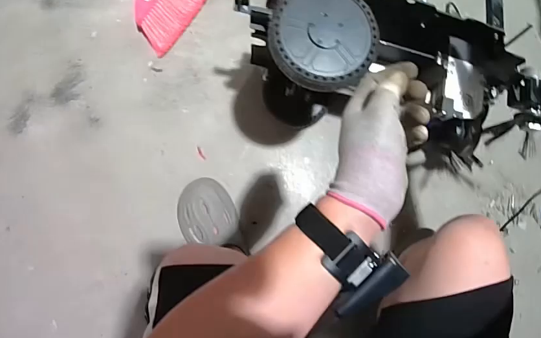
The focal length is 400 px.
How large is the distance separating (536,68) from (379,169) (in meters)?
0.501

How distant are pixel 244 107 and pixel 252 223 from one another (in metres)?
0.272

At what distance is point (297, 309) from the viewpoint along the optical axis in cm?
30.7

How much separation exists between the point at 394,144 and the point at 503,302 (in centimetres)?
30.8

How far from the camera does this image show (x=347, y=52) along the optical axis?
0.551 meters

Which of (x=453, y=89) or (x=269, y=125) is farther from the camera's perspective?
(x=269, y=125)

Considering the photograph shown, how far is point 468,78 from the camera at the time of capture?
0.580m

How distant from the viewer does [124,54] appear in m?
0.928

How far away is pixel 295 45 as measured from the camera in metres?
0.544

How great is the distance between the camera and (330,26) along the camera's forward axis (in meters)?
0.548

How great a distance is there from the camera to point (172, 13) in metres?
0.901

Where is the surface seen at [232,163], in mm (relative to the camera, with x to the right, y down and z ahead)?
(-89, -12, 925)

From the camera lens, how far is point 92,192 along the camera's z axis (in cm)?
88.7

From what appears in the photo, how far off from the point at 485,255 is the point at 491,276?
0.094ft

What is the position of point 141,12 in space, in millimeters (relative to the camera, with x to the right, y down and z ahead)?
(-317, -385, 890)

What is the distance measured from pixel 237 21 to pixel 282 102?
0.852ft

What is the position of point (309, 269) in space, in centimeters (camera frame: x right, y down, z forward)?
(3.2, 8.0, 30.9)

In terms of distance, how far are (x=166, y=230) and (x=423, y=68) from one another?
643 millimetres

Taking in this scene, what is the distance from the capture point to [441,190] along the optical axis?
0.945m
